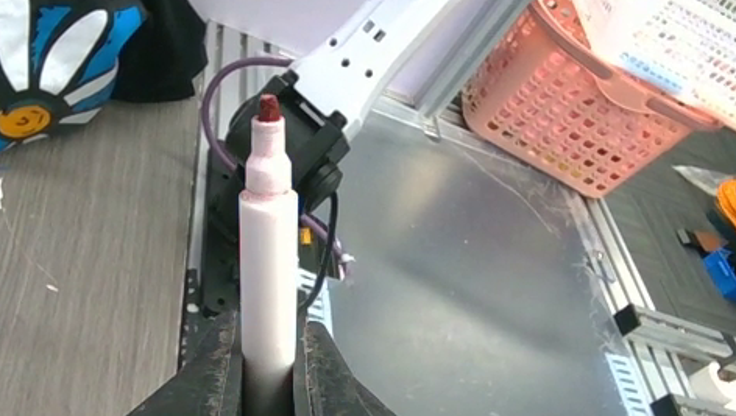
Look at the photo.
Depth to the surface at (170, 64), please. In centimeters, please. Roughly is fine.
60 cm
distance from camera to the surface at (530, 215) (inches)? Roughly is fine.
34 in
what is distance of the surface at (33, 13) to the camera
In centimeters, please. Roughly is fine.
43 cm
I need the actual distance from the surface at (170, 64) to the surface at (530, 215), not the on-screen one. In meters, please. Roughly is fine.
0.48 m
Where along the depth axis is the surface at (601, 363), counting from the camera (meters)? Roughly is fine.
0.74 m
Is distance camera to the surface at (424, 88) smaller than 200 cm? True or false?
true
